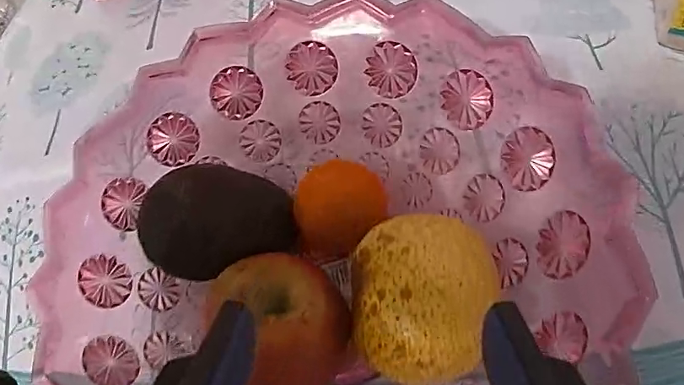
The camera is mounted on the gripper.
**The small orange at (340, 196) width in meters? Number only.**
0.045

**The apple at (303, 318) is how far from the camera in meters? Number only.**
0.200

